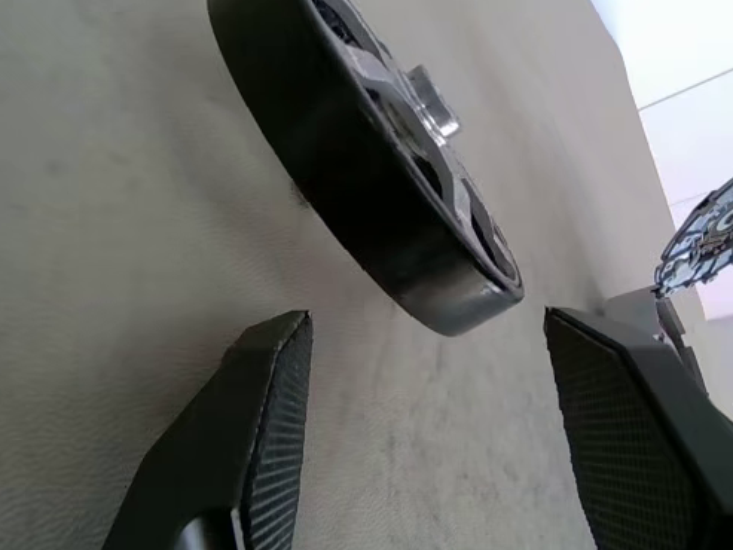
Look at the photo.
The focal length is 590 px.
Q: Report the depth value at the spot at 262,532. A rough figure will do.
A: Somewhere near 7 centimeters.
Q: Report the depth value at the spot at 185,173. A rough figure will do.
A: Somewhere near 10 centimeters.
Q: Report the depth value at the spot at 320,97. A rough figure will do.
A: Somewhere near 9 centimeters.
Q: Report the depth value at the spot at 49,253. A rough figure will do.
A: Somewhere near 8 centimeters.
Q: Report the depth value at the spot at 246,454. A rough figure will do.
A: Somewhere near 7 centimeters.
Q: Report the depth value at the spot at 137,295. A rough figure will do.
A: Somewhere near 9 centimeters.
